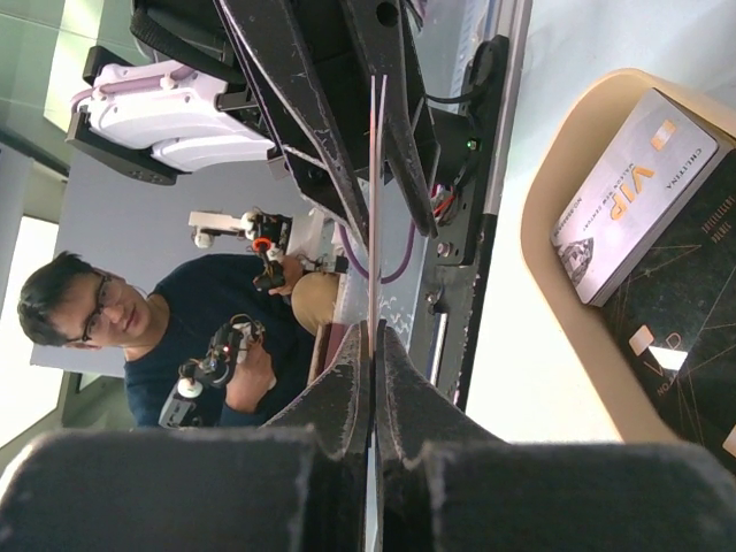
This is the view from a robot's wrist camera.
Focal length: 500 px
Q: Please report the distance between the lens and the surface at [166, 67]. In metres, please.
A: ~0.395 metres.
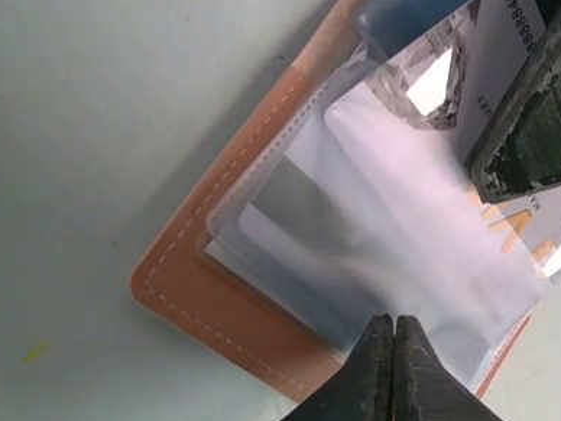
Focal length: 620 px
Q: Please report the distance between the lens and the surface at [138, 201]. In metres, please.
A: ~0.133 metres.
